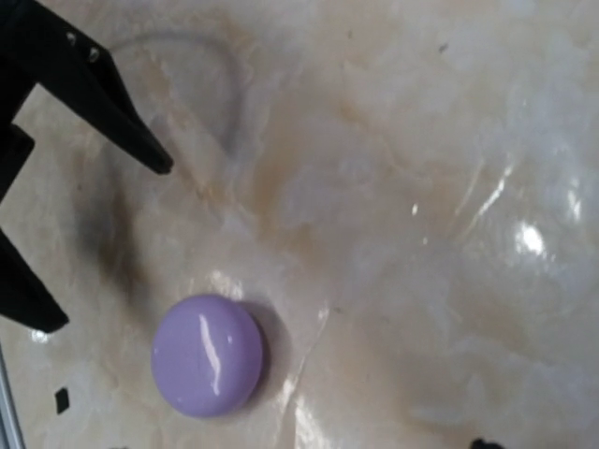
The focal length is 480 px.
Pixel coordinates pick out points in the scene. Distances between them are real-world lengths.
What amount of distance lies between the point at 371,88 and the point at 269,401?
0.438ft

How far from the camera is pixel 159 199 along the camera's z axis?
0.769 feet

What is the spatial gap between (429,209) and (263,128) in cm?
8.7

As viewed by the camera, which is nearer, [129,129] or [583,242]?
[583,242]

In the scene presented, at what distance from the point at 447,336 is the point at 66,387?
0.640ft

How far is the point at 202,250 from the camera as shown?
213mm

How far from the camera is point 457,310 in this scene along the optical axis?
0.155 meters

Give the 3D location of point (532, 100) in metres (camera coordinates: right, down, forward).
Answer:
(0.087, -0.046, 0.161)

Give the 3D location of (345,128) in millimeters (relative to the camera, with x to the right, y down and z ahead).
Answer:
(21, -40, 195)

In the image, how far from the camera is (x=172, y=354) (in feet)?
0.591

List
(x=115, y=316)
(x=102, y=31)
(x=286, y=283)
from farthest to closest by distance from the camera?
(x=102, y=31) > (x=115, y=316) > (x=286, y=283)

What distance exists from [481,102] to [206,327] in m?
0.134

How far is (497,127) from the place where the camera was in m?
0.165

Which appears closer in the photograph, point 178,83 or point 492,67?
point 492,67

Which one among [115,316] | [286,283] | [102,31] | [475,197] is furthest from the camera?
[102,31]

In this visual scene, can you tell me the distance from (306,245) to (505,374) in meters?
0.088

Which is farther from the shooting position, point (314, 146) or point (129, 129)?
point (314, 146)

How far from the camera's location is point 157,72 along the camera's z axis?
265 mm

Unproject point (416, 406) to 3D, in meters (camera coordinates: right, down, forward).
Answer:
(0.041, 0.061, 0.152)

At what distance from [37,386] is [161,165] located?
0.163 m

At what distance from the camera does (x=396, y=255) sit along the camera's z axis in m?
0.170

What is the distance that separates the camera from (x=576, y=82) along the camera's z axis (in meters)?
0.155

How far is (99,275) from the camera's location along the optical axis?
0.790 ft
